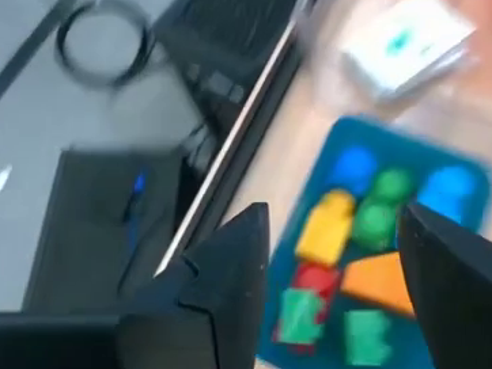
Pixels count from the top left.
Along the gripper's pointing direction, the yellow brick at (324,236) lies ahead of the fingertips by 19.5 cm.
According to the wrist camera, the yellow brick at (324,236) sits relative to the claw's center line at 13.0 cm down.
